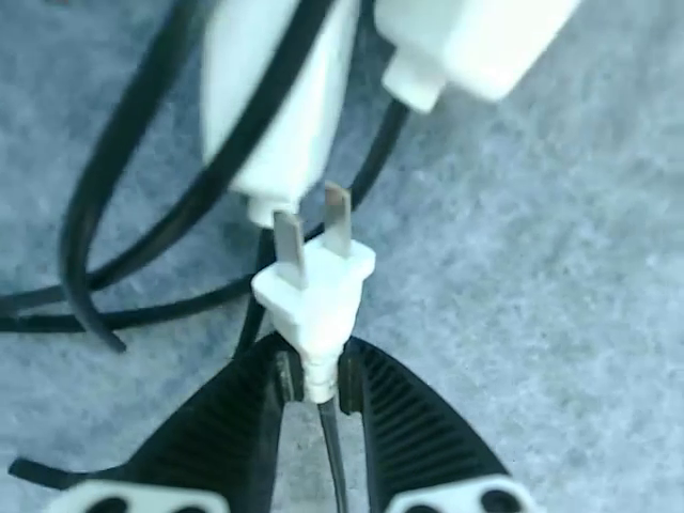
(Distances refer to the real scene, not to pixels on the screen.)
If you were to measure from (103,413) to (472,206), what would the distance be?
11.8cm

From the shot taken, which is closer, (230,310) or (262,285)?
(262,285)

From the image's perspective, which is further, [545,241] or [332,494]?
[332,494]

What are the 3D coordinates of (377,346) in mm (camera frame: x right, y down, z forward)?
(7, 24, 130)

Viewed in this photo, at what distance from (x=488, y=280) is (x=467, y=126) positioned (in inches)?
1.54

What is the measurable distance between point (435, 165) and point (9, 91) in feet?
0.32

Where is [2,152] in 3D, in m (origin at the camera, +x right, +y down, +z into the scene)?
(-0.080, -0.024, 0.111)

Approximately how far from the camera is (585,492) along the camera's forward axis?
0.15 metres

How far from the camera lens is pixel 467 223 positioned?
0.12 metres

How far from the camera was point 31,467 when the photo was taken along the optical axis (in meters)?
0.14

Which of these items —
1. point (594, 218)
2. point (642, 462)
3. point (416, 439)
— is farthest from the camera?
point (642, 462)

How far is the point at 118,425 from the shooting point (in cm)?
14.1

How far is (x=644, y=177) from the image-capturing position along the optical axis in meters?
0.11

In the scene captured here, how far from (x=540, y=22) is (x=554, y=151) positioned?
0.134ft

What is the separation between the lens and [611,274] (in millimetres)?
123

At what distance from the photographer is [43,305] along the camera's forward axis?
12.2cm

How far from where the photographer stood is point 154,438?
0.286 ft

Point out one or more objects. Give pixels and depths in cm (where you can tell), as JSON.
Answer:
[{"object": "white socket block", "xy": [302, 126]}, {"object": "white two-prong plug", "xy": [315, 294], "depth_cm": 10.2}]
